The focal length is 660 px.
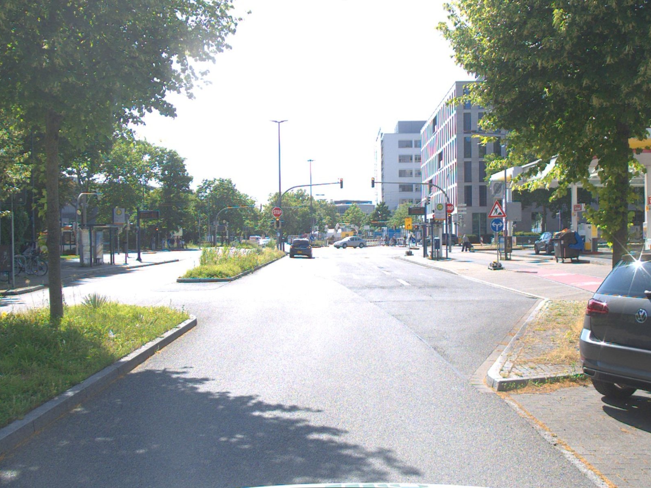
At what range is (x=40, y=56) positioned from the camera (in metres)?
8.13

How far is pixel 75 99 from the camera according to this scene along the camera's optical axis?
7953 mm

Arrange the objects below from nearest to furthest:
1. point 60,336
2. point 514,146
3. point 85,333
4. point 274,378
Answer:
point 274,378
point 60,336
point 85,333
point 514,146

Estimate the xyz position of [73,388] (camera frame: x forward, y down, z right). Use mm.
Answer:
(6218, 1294, -2363)

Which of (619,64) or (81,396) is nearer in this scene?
(81,396)

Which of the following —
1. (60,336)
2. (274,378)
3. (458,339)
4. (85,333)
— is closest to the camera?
(274,378)

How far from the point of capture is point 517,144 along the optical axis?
9.49 m

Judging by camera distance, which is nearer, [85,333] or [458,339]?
[85,333]

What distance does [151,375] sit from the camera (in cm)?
742

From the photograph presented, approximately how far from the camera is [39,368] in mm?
6687

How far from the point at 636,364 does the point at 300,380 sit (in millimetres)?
3341

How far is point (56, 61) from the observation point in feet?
24.4

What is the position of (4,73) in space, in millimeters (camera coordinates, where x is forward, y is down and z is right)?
(8002, -1954, -3862)

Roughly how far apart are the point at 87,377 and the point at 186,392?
984mm

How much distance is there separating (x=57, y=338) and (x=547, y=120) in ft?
23.9

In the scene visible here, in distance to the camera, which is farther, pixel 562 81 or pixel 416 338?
pixel 416 338

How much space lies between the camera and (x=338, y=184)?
5964 centimetres

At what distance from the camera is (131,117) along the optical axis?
32.6ft

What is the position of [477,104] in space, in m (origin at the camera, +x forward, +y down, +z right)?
(10.02, -2.04, 2.34)

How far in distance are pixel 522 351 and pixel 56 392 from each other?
5.43 m

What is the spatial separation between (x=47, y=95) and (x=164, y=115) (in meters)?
1.40

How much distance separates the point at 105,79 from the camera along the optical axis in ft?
28.0

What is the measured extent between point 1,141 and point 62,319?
12839 mm
